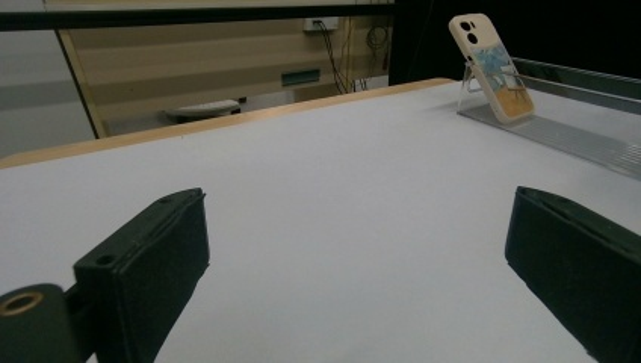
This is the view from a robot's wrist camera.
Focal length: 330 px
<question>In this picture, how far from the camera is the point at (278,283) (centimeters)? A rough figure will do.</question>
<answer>21cm.</answer>
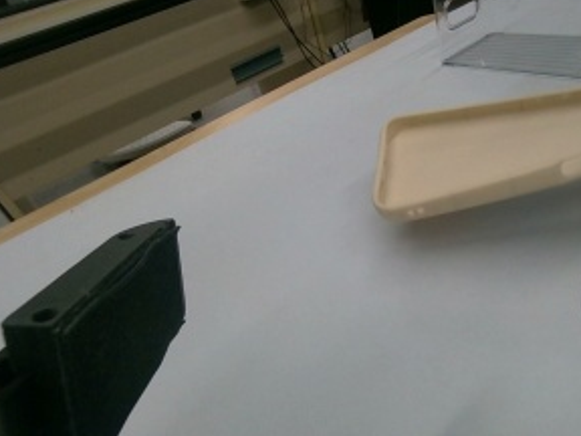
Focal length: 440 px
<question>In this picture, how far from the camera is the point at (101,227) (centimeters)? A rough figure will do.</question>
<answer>37cm.</answer>
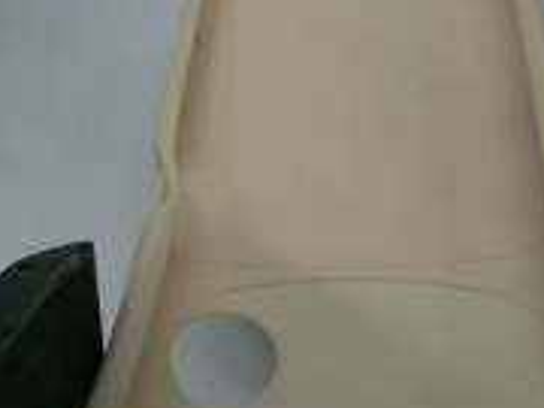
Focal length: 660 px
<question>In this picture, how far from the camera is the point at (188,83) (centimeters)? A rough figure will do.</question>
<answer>15cm.</answer>
